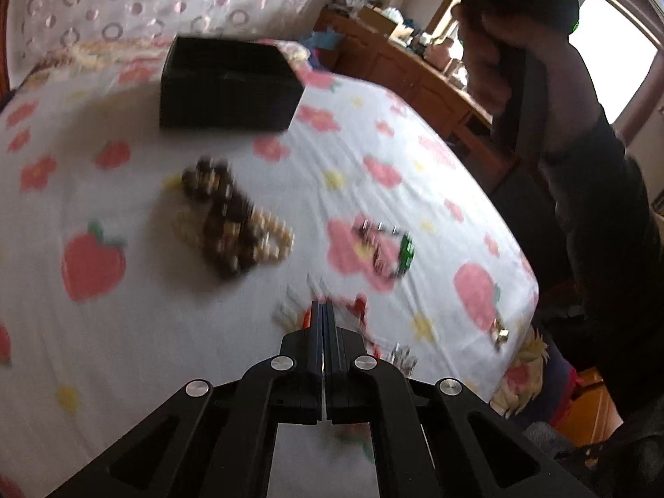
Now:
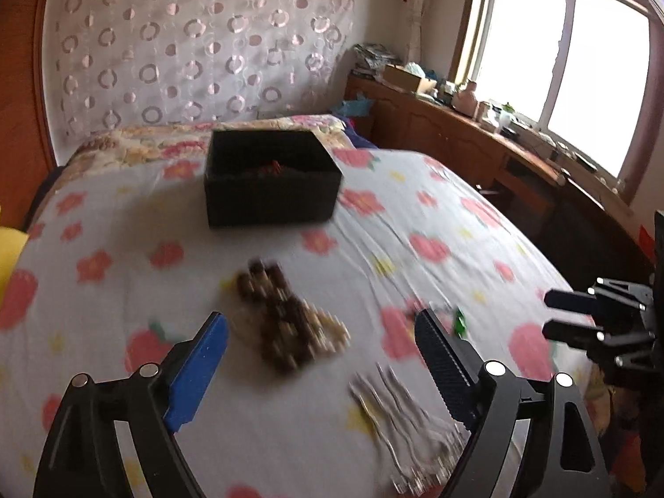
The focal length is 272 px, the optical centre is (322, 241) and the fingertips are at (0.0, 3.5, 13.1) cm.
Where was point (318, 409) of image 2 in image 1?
[258, 316]
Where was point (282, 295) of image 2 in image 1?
[228, 191]
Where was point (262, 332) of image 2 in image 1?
[204, 230]
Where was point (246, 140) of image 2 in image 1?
[210, 46]
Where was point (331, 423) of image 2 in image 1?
[270, 331]
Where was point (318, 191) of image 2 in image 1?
[276, 97]
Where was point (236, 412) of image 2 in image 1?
[173, 318]
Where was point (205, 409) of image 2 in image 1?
[141, 315]
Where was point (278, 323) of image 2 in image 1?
[223, 223]
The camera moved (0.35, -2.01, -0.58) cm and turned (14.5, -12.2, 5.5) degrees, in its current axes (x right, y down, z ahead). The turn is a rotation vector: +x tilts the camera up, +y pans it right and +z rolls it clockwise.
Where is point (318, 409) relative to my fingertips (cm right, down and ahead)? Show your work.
Match in image 1: (258, 316)
Lens distortion: too large to triangulate
Estimated depth ≈ 14.4 cm
Right of the camera ≈ -0.2 cm
Down from the camera ≈ 10.3 cm
Offset = (right, down, depth) - fingertips = (-0.2, 10.3, 14.4) - (0.0, 3.5, 13.1) = (-0.2, 6.8, 1.3) cm
If I closed now, would that point be between the fingertips? no
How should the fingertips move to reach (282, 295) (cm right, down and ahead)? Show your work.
Match in image 1: (228, 191)
Lens distortion: too large to triangulate
Estimated depth ≈ 17.6 cm
Right of the camera = (x - centre x) · depth / focal length = (282 - 322) · 17.6 / 272 = -2.6 cm
Down from the camera = (y - centre y) · depth / focal length = (295 - 241) · 17.6 / 272 = 3.5 cm
Offset = (right, down, depth) - fingertips = (-2.6, 3.5, 17.6) - (0.0, 3.5, 13.1) = (-2.6, 0.0, 4.5) cm
If I closed now, would that point be between the fingertips? no
